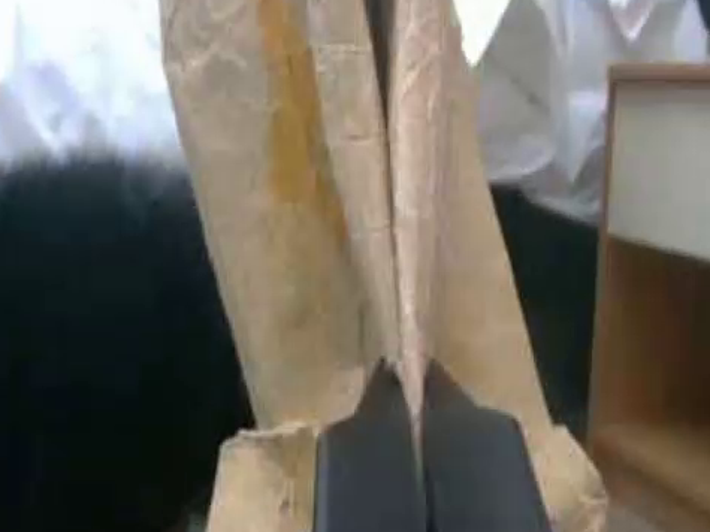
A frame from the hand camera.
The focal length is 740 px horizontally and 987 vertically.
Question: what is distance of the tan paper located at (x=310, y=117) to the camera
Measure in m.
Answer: It's about 0.144 m away.

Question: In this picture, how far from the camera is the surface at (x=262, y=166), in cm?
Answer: It's roughly 14.4 cm from the lens.

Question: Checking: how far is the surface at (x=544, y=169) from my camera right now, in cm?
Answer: Depth: 91.9 cm.

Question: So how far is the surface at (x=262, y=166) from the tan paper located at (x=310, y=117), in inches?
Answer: It's about 0.5 in.

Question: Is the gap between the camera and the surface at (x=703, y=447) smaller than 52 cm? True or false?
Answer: false

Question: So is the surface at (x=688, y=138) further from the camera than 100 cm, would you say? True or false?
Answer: false

